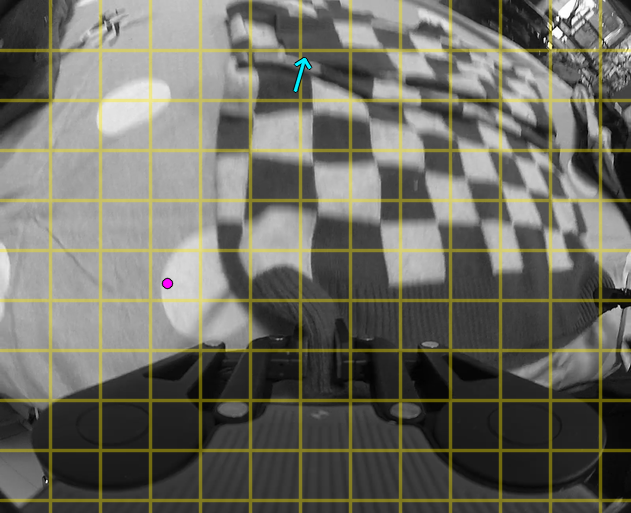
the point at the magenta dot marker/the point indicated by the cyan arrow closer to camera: the point at the magenta dot marker
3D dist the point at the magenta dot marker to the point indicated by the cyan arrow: 23.7 cm
